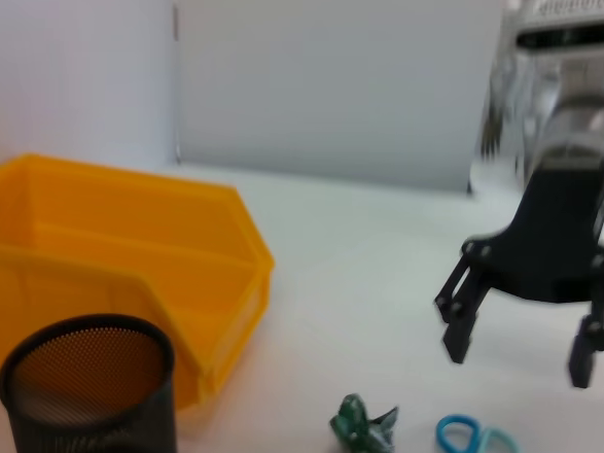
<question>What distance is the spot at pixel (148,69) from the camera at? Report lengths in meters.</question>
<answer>About 0.732 m.</answer>
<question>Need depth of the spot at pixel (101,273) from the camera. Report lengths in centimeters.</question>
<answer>About 35.8 cm.</answer>
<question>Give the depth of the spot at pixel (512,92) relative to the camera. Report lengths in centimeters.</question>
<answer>About 216.8 cm.</answer>
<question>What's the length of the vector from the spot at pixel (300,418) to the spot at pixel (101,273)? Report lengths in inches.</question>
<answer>About 6.6 in.</answer>
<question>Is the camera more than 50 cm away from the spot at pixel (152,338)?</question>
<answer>No.</answer>
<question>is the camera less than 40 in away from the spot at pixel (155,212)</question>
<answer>Yes.</answer>
